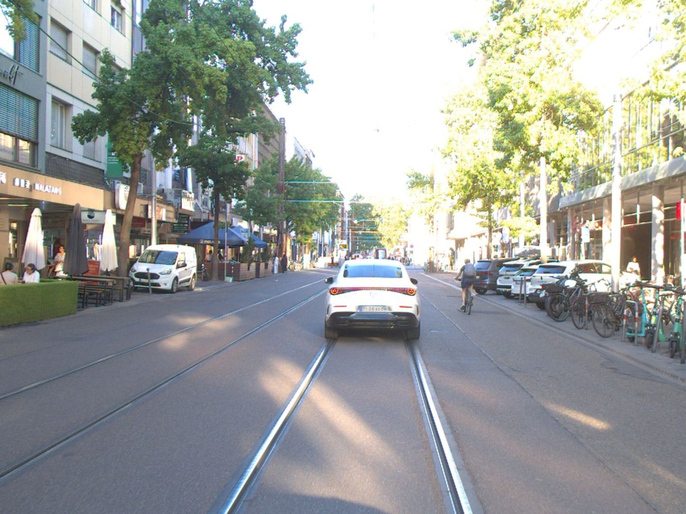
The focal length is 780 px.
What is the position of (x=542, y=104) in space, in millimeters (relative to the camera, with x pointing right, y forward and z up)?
(7161, 27653, 5208)

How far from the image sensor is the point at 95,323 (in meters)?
17.7

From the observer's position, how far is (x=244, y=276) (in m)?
47.2

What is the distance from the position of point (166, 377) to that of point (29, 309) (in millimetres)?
9650

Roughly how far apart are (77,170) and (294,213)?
39.2m

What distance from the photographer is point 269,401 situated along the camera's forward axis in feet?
27.4

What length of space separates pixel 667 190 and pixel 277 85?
15.3 metres

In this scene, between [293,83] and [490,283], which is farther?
[490,283]

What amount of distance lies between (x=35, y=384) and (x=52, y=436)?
113 inches

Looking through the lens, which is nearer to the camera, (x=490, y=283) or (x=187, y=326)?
(x=187, y=326)

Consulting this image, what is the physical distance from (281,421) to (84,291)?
57.4 ft

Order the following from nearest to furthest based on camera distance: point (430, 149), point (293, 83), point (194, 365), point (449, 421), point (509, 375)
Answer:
point (449, 421), point (509, 375), point (194, 365), point (293, 83), point (430, 149)

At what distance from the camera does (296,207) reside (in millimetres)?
73262

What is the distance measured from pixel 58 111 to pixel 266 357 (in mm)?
25473

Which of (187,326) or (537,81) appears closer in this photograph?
(187,326)

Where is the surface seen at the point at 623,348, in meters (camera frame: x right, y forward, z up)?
(5.33, 14.59, -1.67)

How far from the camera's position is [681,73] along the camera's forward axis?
1305 cm

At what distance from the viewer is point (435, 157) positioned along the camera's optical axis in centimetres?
4433

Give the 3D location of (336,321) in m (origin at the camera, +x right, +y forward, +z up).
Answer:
(-0.11, 13.90, -1.09)

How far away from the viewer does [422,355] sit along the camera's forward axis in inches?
487

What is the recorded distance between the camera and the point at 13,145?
95.5 feet

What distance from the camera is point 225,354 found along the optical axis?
12.4m

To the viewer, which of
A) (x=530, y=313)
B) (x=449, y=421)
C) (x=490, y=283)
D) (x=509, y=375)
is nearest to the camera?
(x=449, y=421)
